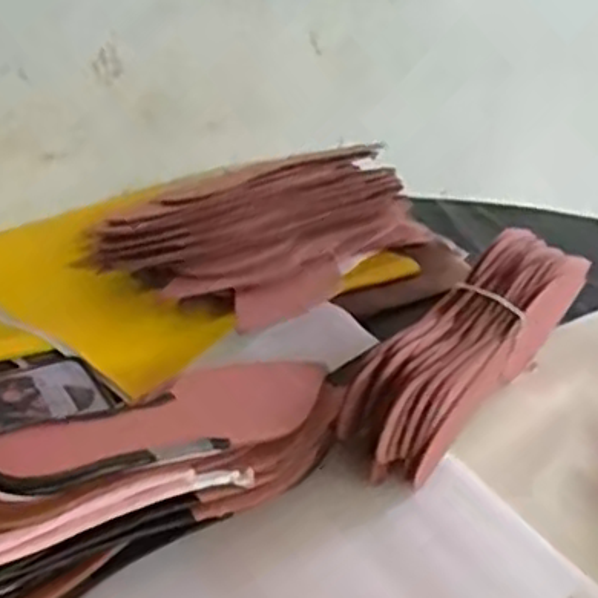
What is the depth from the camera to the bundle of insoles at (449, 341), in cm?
56.4
